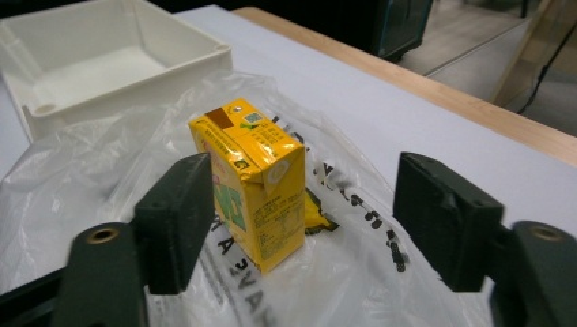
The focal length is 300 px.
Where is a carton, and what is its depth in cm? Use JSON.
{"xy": [255, 177], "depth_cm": 15.0}
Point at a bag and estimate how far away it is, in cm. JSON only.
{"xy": [68, 177], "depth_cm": 21.9}
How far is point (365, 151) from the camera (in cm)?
31.3
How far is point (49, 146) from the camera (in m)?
0.227
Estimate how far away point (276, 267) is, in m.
0.221
